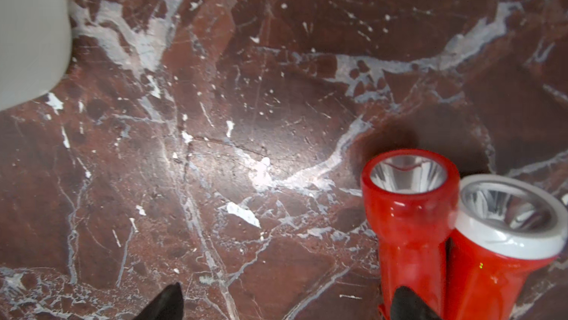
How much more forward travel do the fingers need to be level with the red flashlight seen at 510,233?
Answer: 2.8 centimeters.
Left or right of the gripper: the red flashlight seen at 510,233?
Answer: Right.
